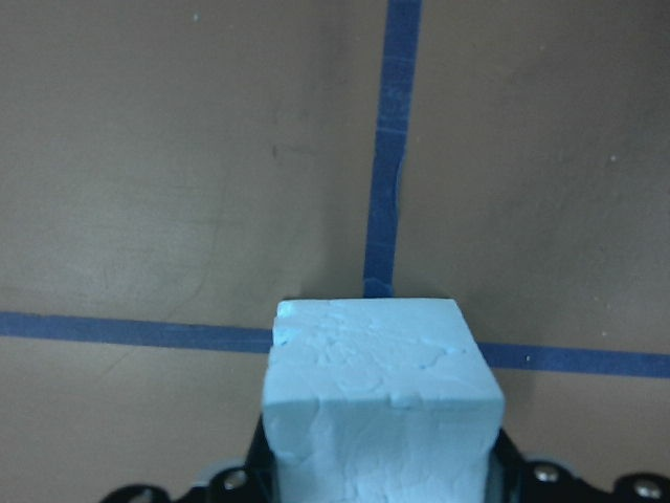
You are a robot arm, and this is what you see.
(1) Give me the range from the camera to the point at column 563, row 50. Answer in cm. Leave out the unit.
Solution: 14.6
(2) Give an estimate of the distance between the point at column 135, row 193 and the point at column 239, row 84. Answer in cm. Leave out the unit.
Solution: 5.0
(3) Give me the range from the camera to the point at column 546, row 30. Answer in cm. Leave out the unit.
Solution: 14.5
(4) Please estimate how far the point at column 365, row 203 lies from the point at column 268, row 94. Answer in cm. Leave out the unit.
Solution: 4.6
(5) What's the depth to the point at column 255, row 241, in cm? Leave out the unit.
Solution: 16.6
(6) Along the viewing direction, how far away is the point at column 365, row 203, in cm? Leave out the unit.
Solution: 16.1
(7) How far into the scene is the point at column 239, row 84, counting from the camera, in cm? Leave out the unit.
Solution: 15.0
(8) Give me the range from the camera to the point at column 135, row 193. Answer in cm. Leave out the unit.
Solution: 16.1
